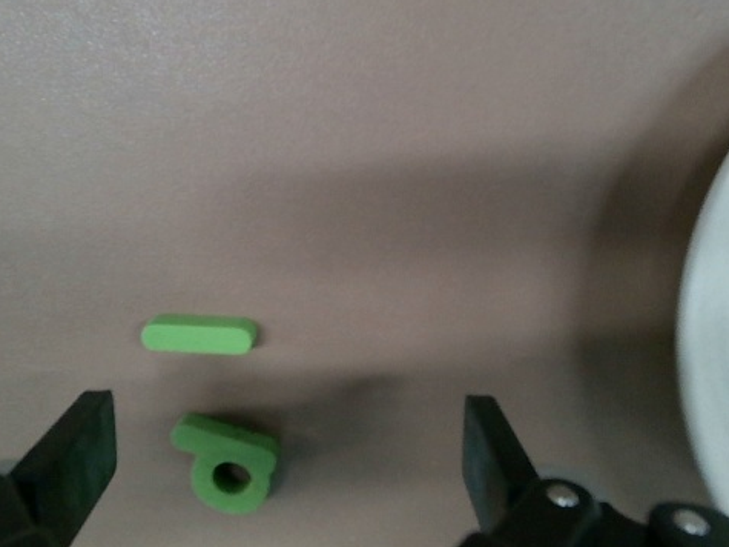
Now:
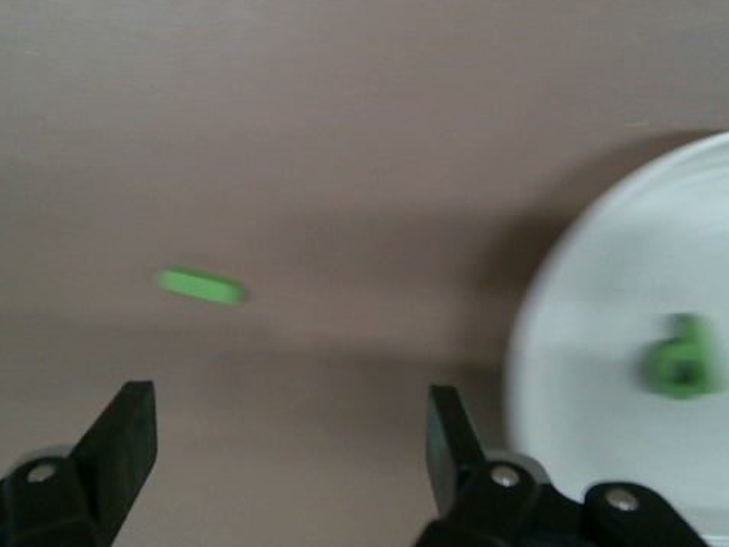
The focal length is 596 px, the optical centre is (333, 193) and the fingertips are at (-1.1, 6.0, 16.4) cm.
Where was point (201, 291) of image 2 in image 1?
[204, 344]
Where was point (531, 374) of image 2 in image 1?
[705, 364]
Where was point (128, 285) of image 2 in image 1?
[103, 354]
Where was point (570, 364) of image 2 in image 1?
out of view
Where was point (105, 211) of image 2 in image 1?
[51, 259]
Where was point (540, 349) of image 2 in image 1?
[714, 325]
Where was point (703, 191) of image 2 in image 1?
out of view
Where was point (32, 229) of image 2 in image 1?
out of view
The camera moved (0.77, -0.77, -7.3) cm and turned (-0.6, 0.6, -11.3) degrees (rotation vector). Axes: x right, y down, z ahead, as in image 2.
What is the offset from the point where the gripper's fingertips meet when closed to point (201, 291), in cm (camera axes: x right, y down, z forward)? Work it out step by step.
Match in image 1: (204, 344)
Lens distortion: small
Without the rotation = (204, 344) rotated by (0.6, -0.6, 11.3) degrees = (171, 309)
Shift in x = 171 - 201 = -30 px
Pixels from centre = 171 - 333 = -162 px
Depth = (focal length * move right - pixels from centre * move ahead) / shift = (596 * 0.77 - (-162) * (-7.3)) / (-30) = (458.92 - 1182.6) / (-30) = -723.68 / (-30) = 24.1 cm
Right of the camera = (x - centre x) * depth / focal length = (201 - 333) * 24.1 / 596 = -5.3 cm
Down from the camera = (y - centre y) * depth / focal length = (291 - 193) * 24.1 / 596 = 4.0 cm
From the fingertips = (right, down, depth) - fingertips = (-5.3, 4.0, 24.1) - (-1.1, 6.0, 16.4) = (-4.2, -2.0, 7.7) cm
Between the fingers? no
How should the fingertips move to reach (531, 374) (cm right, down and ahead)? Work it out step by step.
Match in image 1: (705, 364)
Lens distortion: small
Without the rotation = (705, 364) rotated by (0.6, -0.6, 11.3) degrees = (656, 424)
Shift in x = 656 - 531 = 125 px
Pixels from centre = 656 - 333 = 323 px
Depth = (focal length * move right - pixels from centre * move ahead) / shift = (596 * 0.77 - 323 * (-7.3)) / 125 = (458.92 - (-2357.9)) / 125 = 2816.82 / 125 = 22.5 cm
Right of the camera = (x - centre x) * depth / focal length = (531 - 333) * 22.5 / 596 = 7.5 cm
Down from the camera = (y - centre y) * depth / focal length = (374 - 193) * 22.5 / 596 = 6.8 cm
From the fingertips = (right, down, depth) - fingertips = (7.5, 6.8, 22.5) - (-1.1, 6.0, 16.4) = (8.6, 0.8, 6.1) cm
Between the fingers? no
